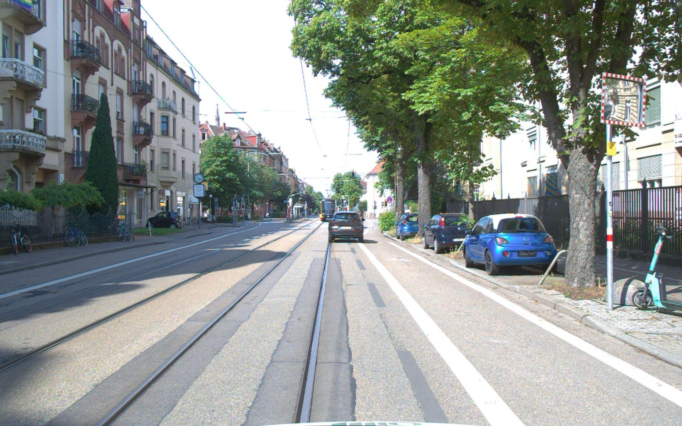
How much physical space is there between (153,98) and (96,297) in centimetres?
4817

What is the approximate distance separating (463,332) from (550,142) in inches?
232

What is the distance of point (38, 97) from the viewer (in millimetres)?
31741

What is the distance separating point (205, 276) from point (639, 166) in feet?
74.4

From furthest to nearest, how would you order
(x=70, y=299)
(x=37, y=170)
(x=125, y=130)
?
(x=125, y=130) > (x=37, y=170) > (x=70, y=299)

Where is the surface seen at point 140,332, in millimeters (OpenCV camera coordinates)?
(-2621, 1483, 7285)

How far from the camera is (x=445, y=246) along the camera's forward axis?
2195 cm

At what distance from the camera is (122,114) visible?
1857 inches

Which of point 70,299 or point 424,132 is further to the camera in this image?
point 424,132

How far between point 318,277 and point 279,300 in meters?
3.54

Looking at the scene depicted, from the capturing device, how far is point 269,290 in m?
11.2

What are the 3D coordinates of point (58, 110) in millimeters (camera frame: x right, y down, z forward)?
(-17895, -5846, 35630)

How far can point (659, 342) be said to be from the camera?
23.0 feet

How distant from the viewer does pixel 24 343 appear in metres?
6.72

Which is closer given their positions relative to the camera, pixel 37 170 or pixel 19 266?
pixel 19 266

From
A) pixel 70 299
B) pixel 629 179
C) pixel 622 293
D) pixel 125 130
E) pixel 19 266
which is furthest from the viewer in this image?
pixel 125 130

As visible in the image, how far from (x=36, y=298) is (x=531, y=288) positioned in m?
9.39

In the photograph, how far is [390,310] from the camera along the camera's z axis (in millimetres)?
8915

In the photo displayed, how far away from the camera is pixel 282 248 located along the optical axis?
79.5ft

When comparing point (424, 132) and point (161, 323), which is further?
point (424, 132)

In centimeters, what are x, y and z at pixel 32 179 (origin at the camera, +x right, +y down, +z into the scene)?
(-1737, -161, 3174)

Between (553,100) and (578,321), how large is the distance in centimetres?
450

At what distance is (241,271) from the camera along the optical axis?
14.8 metres
